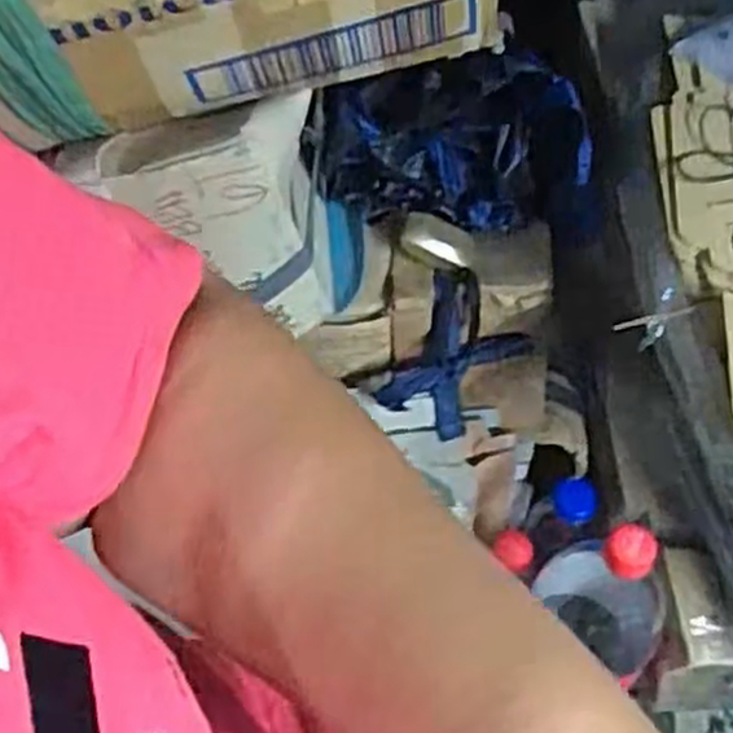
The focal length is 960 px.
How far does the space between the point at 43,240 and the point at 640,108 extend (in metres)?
0.487

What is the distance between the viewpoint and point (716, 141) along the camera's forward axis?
578mm

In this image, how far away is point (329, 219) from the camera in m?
0.679

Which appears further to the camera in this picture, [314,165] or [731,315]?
[314,165]

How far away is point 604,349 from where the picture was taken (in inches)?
29.14

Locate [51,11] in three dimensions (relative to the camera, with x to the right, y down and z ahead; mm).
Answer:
(-146, -166, 444)

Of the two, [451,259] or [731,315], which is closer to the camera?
[731,315]

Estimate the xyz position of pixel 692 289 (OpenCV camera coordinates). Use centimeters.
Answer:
(18.4, -4.4, 53.3)

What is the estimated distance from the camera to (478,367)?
0.688 m

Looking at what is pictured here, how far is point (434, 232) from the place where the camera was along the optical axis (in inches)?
25.19

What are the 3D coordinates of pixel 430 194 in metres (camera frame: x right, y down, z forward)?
(0.044, -0.118, 0.651)

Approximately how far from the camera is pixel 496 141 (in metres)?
0.607

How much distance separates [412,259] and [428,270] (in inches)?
0.58

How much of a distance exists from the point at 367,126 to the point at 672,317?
216mm

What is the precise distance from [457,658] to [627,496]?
0.542 meters

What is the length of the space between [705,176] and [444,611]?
1.360 feet

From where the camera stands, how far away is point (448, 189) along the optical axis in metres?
0.645

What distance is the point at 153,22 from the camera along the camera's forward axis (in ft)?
1.518

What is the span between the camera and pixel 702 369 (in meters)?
0.515

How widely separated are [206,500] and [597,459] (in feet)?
1.757

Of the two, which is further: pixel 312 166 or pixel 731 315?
pixel 312 166
